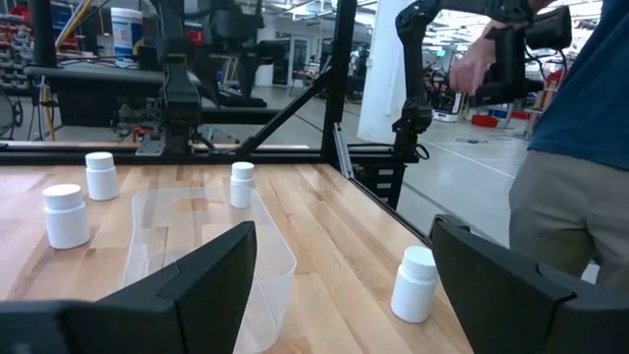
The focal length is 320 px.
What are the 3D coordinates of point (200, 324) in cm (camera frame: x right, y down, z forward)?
(-2.4, 3.0, 6.6)

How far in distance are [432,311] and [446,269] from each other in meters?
0.24

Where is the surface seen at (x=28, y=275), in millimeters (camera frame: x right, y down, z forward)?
(-258, 85, 281)

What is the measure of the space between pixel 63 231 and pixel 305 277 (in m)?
0.25

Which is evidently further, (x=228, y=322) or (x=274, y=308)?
(x=274, y=308)

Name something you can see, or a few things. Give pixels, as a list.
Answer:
- person [576,147]

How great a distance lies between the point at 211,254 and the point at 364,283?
10.52 inches

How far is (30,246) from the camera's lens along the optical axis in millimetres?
314

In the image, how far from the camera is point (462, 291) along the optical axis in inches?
3.42

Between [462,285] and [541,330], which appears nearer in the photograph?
[541,330]

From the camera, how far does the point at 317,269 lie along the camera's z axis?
1.086 feet

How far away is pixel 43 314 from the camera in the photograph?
34mm

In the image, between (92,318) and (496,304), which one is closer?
(92,318)

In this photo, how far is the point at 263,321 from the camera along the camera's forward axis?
258mm

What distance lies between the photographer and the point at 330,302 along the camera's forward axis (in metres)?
0.29

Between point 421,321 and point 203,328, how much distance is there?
0.881 feet

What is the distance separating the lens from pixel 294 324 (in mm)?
268

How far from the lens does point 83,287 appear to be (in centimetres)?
27.7
